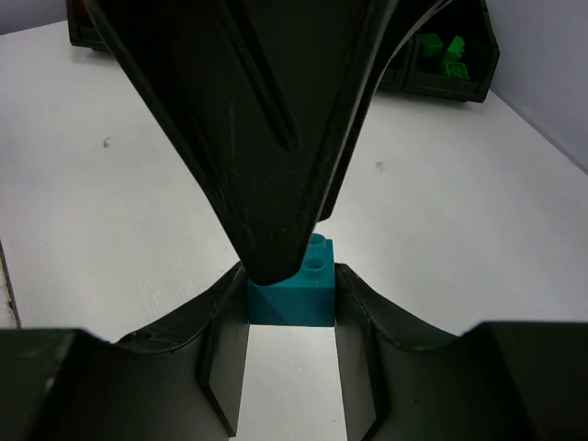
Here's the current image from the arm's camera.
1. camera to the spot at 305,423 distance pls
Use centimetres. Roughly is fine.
32 centimetres or so.
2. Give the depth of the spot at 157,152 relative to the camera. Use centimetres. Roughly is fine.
46 centimetres from the camera.
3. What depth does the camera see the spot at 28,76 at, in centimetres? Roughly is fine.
51 centimetres, roughly.
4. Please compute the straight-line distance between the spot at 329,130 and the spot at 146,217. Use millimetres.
I get 379 millimetres.
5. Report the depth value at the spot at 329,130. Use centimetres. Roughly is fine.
Estimated at 8 centimetres.
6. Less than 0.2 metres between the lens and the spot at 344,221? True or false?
False.
